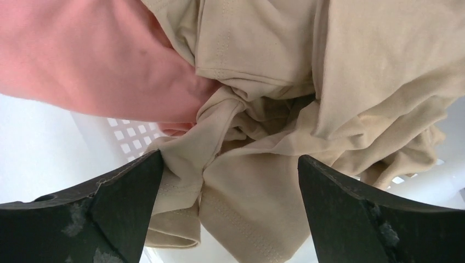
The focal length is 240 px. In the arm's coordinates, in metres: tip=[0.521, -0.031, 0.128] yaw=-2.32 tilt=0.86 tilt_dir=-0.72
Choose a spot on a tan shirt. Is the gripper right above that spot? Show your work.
Tan shirt: pixel (370, 53)
Spot straight below the gripper: (229, 159)
Offset right in the picture ~ 0.077 m
Offset up in the picture ~ 0.061 m
Picture right, in the arm's axes = (cos(yaw), sin(yaw)) = (cos(-2.32), sin(-2.32)) = (-0.681, -0.732)
Picture up, in the arm's axes = (-sin(yaw), cos(yaw)) = (0.732, -0.681)
Move = offset right * picture right + offset up * picture up = 0.077 * (-0.681, -0.732) + 0.061 * (0.732, -0.681) = (-0.008, -0.098) m
Target = tip + move = (0.521, -0.031) + (-0.008, -0.098) = (0.513, -0.129) m
Length of the move = sqrt((-0.008)**2 + (-0.098)**2) = 0.098 m
Lined up (within 0.02 m)? 0.098 >= 0.02, so no
